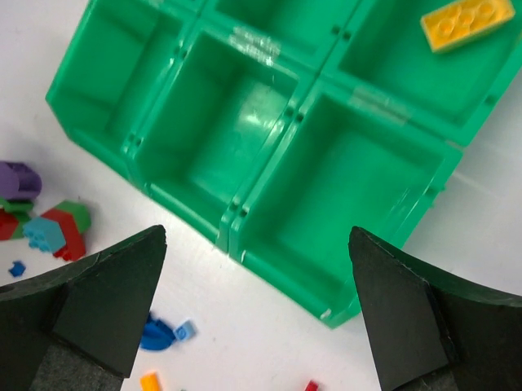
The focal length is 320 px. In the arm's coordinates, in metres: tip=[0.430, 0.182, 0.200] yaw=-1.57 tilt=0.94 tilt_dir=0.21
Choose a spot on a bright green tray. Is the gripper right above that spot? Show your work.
Bright green tray: at (285, 124)
Spot straight below the gripper: (314, 219)
Offset right in the picture: about -0.011 m
Offset up in the picture: about 0.078 m
Picture right, in the arm's axes = (cos(yaw), sin(yaw)) = (cos(-1.57), sin(-1.57)) = (0.001, -1.000)
Picture up, in the arm's axes = (-sin(yaw), cos(yaw)) = (1.000, 0.001)
Move = offset right * picture right + offset up * picture up = -0.011 * (0.001, -1.000) + 0.078 * (1.000, 0.001) = (0.078, 0.011) m
New position = tip + move = (0.430, 0.182) + (0.078, 0.011) = (0.508, 0.193) m
Distance to move = sqrt(0.078^2 + 0.011^2) = 0.079 m
Lined up (within 0.02 m)? 0.079 >= 0.02, so no
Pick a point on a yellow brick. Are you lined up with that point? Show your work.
Yellow brick: at (462, 20)
Spot straight below the gripper: (314, 219)
Offset right in the picture: about 0.131 m
Offset up in the picture: about 0.172 m
Picture right, in the arm's axes = (cos(yaw), sin(yaw)) = (cos(-1.57), sin(-1.57)) = (0.001, -1.000)
Picture up, in the arm's axes = (-sin(yaw), cos(yaw)) = (1.000, 0.001)
Move = offset right * picture right + offset up * picture up = 0.131 * (0.001, -1.000) + 0.172 * (1.000, 0.001) = (0.172, -0.131) m
New position = tip + move = (0.430, 0.182) + (0.172, -0.131) = (0.602, 0.051) m
Distance to move = sqrt(0.172^2 + (-0.131)^2) = 0.216 m
Lined up (within 0.02 m)? 0.216 >= 0.02, so no
